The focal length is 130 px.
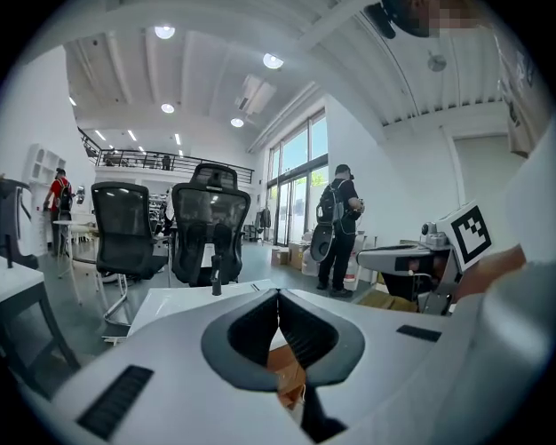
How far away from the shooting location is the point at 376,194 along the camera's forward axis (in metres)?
1.976

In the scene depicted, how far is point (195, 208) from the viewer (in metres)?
0.780

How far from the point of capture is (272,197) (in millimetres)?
5480

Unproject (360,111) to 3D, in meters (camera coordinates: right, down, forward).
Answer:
(1.117, -1.510, 1.346)

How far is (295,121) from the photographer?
400.1 cm

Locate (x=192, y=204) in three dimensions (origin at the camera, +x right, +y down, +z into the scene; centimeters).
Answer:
(-54.5, -11.4, 76.4)

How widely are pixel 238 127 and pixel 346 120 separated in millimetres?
5047

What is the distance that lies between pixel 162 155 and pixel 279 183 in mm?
5241

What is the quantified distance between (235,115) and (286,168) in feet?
10.883

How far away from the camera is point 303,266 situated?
7.436ft

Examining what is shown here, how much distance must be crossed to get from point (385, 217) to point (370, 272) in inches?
35.89

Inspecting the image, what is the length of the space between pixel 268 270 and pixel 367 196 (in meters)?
2.224

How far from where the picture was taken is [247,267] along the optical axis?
8.115 feet

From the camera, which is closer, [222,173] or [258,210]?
[222,173]

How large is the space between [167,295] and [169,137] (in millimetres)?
6866

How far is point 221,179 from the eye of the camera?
2.677 feet

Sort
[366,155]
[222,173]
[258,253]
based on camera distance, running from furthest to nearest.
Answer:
[258,253]
[366,155]
[222,173]

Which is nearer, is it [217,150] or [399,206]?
[399,206]

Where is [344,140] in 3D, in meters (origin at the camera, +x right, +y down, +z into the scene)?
(1.431, -1.771, 2.475)

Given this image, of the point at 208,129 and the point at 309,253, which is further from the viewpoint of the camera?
the point at 208,129

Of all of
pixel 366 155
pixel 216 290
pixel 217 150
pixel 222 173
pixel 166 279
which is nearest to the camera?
pixel 216 290

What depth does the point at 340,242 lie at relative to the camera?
144.8 cm

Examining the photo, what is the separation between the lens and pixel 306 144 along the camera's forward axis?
12.733 ft
